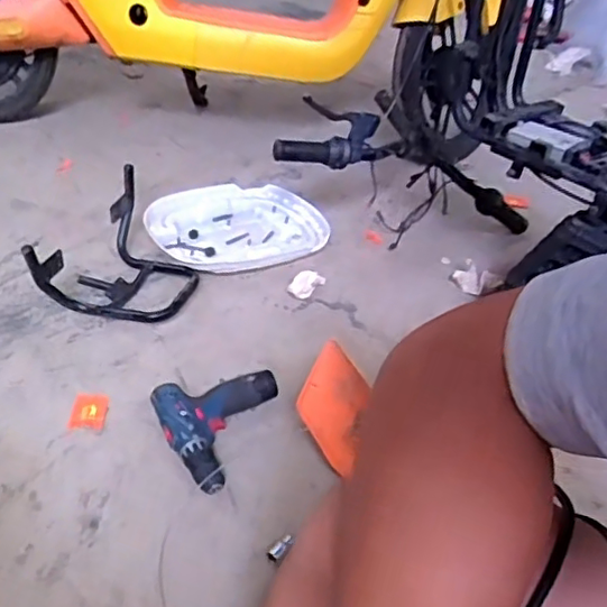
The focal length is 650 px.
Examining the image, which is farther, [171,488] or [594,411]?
[171,488]

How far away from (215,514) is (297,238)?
0.675 metres

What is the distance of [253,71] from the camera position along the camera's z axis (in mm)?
1559

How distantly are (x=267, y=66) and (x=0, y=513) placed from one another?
113.2 cm

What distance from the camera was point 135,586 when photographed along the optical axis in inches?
27.79

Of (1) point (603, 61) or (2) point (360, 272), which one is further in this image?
(1) point (603, 61)

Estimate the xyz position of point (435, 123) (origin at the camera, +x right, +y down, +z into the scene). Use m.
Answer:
(0.305, -0.419, 1.751)

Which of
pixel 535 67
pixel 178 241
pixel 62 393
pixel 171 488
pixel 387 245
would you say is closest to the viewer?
pixel 171 488

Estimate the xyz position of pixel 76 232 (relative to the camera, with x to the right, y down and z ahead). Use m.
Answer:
(-0.457, -0.137, 1.286)

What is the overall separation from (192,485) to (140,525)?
8.8cm

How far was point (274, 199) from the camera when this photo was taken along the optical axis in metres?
1.427

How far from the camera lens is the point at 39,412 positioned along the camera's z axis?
89.3cm

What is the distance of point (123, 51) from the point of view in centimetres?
149.2

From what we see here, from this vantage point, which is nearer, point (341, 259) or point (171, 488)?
point (171, 488)

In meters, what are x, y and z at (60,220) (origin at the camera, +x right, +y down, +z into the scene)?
(-0.496, -0.164, 1.301)

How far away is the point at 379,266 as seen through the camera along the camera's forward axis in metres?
1.336

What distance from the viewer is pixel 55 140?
1.536 metres

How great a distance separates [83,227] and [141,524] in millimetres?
719

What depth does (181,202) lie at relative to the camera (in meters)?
1.332

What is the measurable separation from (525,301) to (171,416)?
0.661 metres

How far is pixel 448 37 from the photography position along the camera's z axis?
1727 mm

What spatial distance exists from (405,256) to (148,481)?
76.3 cm

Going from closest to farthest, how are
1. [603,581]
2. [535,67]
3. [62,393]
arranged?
[603,581], [62,393], [535,67]
